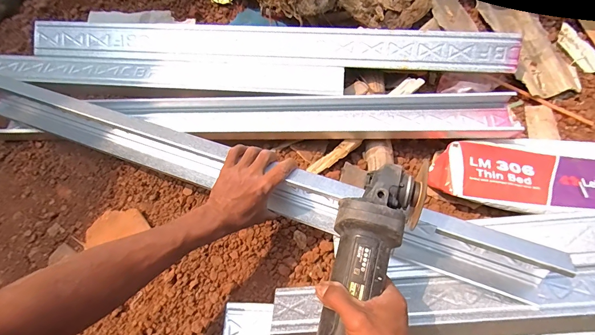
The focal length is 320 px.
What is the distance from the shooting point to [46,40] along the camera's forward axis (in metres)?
0.68

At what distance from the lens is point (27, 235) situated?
563mm

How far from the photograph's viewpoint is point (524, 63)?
0.71 m

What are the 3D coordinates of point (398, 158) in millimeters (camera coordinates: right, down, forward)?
(198, -18, 632)

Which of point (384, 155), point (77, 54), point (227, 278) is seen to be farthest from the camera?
point (77, 54)

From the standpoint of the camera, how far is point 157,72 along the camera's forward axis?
66.3 cm

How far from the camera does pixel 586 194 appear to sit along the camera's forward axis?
1.776 feet

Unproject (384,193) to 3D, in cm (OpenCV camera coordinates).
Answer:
(9.5, 2.9, 35.4)

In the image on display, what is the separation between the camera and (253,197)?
427 millimetres

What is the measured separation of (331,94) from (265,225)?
0.915 feet

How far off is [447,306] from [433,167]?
25.6 cm

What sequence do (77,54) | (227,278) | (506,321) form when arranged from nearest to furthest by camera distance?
(506,321), (227,278), (77,54)

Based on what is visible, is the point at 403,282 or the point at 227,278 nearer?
the point at 403,282

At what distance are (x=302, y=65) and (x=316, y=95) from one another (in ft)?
0.26

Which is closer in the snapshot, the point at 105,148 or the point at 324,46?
the point at 105,148

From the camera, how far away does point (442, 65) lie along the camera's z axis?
2.072 feet

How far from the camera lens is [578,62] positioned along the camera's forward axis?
2.341 ft

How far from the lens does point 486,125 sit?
1.912ft

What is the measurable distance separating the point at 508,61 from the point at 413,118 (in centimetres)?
22.1

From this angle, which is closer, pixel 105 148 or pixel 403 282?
pixel 403 282

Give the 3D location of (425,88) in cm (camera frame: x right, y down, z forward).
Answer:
(27.5, -17.1, 69.3)

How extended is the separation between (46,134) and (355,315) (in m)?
0.68

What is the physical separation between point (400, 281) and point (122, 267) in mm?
355
